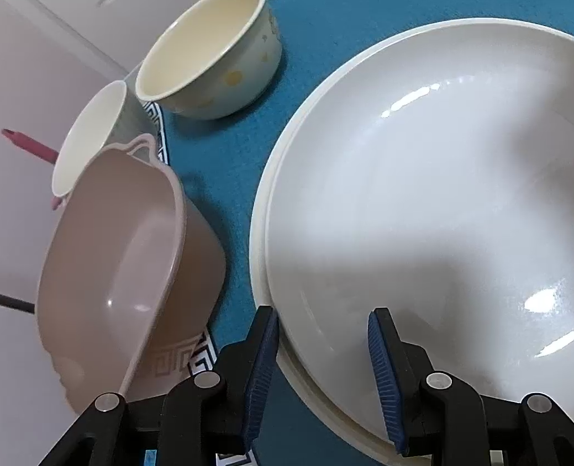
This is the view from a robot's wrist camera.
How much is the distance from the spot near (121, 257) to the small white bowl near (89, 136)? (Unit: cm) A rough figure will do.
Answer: Approx. 15 cm
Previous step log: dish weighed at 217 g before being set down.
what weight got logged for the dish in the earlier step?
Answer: 217 g
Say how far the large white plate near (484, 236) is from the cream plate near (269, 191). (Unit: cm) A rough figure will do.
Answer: Approx. 10 cm
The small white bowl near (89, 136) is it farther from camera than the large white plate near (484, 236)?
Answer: Yes
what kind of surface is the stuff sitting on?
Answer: It's sitting on a blue cloth-like surface with a patterned border.
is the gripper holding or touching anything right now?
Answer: One finger is over the rim with the other outside it, but it's not clear whether they're touching the big white dish.
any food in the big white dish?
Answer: No, it's empty.
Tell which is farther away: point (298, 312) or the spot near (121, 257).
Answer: The spot near (121, 257)
